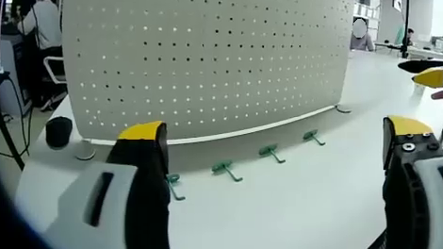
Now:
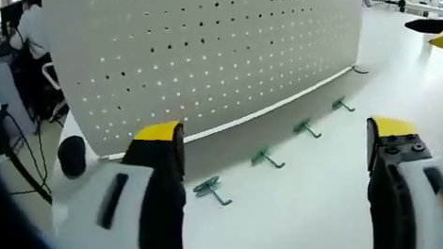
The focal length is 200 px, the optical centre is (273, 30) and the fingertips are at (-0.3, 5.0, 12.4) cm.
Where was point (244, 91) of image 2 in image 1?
[220, 110]
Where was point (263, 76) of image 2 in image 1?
[239, 101]
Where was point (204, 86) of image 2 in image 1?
[184, 98]
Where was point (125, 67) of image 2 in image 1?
[121, 68]
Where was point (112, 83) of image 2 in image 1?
[107, 78]
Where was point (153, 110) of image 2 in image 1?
[137, 110]
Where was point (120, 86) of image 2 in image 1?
[113, 82]
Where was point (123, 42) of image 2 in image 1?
[123, 47]
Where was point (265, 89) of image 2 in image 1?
[240, 113]
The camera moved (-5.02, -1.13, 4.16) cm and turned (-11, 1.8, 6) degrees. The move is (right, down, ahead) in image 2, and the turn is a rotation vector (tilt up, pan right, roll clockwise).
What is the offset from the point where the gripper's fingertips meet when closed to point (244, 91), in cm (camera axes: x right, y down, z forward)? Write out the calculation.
In image 1: (220, 110)
Lens distortion: too large to triangulate
Depth ≈ 35.1 cm
Right of the camera ≈ -5.3 cm
Down from the camera ≈ 11.1 cm
From the fingertips = (right, down, depth) - fingertips = (-5.3, 11.1, 35.1) - (-0.3, 5.0, 12.4) = (-5.0, 6.1, 22.7) cm
Between the fingers? no
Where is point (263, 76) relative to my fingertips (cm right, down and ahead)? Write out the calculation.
In image 1: (239, 101)
Lens distortion: small
Corrected for the turn = (239, 101) rotated by (11, -1.8, -6) degrees = (240, 64)
Parallax in x = 240 - 263 = -23 px
Pixels from centre = 240 - 273 = -33 px
Depth = (focal length × move right - pixels from centre × move ahead) / parallax = (200 × (-5.02) - (-33) × 4.16) / (-23) = (-1004 - (-137.28)) / (-23) = -866.72 / (-23) = 37.7 cm
Right of the camera ≈ -2.0 cm
Down from the camera ≈ 8.9 cm
From the fingertips = (right, down, depth) - fingertips = (-2.0, 8.9, 37.7) - (-0.3, 5.0, 12.4) = (-1.7, 3.9, 25.3) cm
Between the fingers? no
